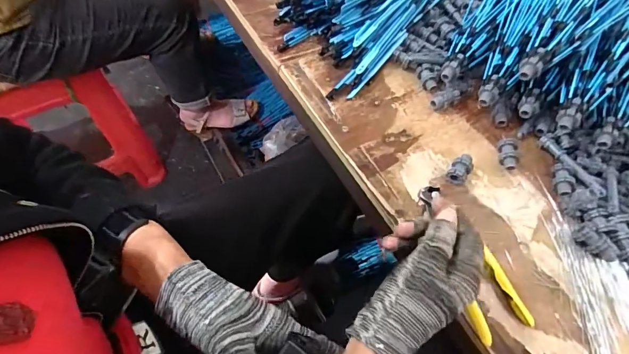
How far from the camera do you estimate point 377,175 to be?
45.7cm

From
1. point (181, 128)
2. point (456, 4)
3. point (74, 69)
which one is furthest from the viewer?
point (181, 128)

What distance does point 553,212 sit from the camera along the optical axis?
0.45 metres

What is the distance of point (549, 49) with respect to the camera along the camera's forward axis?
44.4 cm

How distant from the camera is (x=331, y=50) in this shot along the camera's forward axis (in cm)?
54.0

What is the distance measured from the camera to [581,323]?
0.39m

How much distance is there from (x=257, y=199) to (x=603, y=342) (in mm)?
409

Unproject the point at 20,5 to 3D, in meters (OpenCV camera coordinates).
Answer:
(-0.525, -0.305, 0.695)

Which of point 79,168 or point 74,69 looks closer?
point 79,168

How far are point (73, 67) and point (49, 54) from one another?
79mm

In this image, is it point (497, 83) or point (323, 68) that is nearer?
point (497, 83)

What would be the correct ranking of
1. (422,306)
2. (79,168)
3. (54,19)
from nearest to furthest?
(422,306)
(79,168)
(54,19)

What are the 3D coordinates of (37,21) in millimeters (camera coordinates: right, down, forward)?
(-507, -284, 712)

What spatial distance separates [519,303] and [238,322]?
27.8 centimetres

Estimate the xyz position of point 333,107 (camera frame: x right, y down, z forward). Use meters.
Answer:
(0.025, -0.089, 0.501)

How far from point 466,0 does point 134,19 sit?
0.63 m

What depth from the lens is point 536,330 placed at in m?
0.38

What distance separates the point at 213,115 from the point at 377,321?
3.373 feet

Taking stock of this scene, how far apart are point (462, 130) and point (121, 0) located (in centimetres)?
69.9

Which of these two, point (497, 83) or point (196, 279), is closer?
point (196, 279)

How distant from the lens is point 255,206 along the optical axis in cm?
51.8

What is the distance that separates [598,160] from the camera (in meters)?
0.48

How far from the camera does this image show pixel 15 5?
27.24 inches
